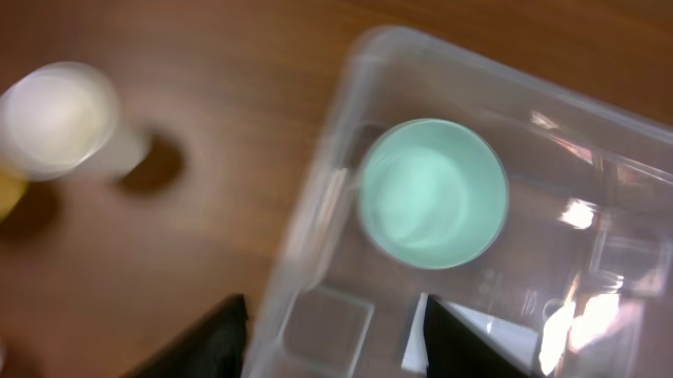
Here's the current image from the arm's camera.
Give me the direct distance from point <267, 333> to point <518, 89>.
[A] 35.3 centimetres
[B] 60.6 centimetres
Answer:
A
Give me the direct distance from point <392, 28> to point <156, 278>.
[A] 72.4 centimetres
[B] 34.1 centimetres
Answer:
B
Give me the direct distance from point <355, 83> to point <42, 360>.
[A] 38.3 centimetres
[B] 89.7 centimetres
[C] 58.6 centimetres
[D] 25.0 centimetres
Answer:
A
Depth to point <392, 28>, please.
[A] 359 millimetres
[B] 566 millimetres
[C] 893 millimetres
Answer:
A
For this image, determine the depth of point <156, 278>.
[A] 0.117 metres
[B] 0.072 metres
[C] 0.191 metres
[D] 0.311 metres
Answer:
D
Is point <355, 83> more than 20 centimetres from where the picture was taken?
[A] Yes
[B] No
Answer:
A
